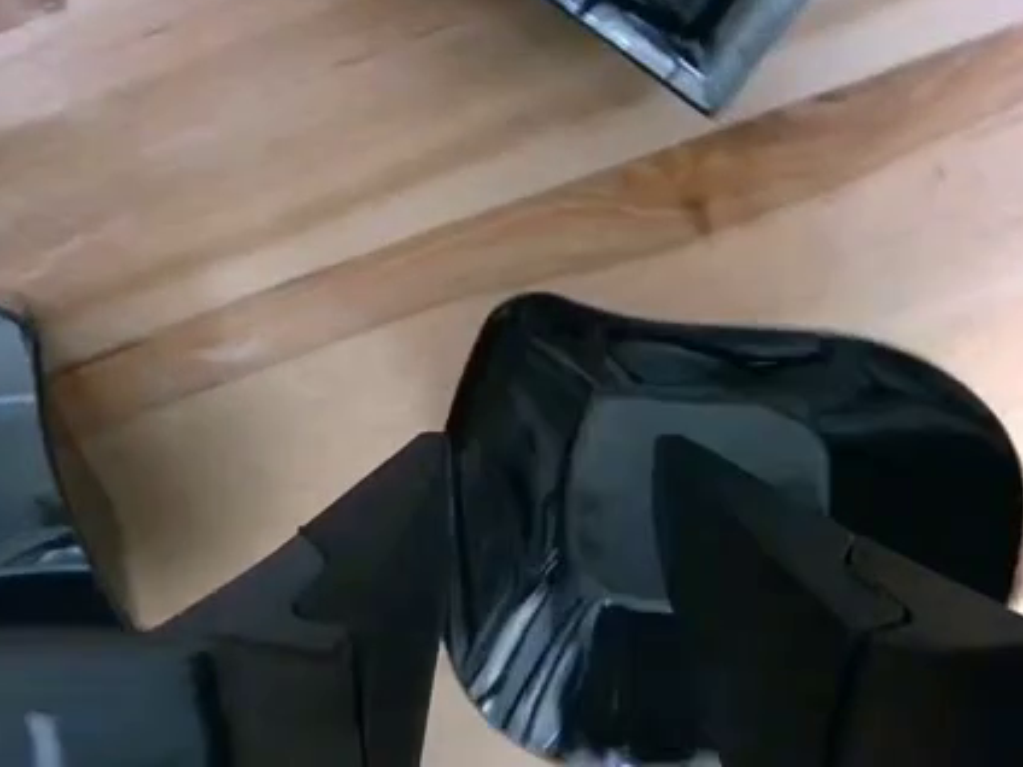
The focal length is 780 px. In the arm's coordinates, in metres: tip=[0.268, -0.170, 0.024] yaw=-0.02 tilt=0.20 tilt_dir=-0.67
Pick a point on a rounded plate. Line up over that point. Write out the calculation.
Rounded plate: pixel (850, 442)
Spot straight below the gripper: (564, 475)
Error right in the picture ≈ 0.037 m
Error up in the picture ≈ 0.007 m
Picture right, in the arm's axes = (cos(yaw), sin(yaw)) = (cos(-0.02), sin(-0.02)) = (1.000, -0.020)
Picture up, in the arm's axes = (-sin(yaw), cos(yaw)) = (0.020, 1.000)
Move = error right × picture right + error up × picture up = 0.037 × (1.000, -0.020) + 0.007 × (0.020, 1.000) = (0.037, 0.006) m
Target = tip + move = (0.268, -0.170) + (0.037, 0.006) = (0.305, -0.164) m
Distance to move = √(0.037² + 0.006²) = 0.037 m
Lined up before moving (within 0.02 m)? 0.037 ≥ 0.02, so no
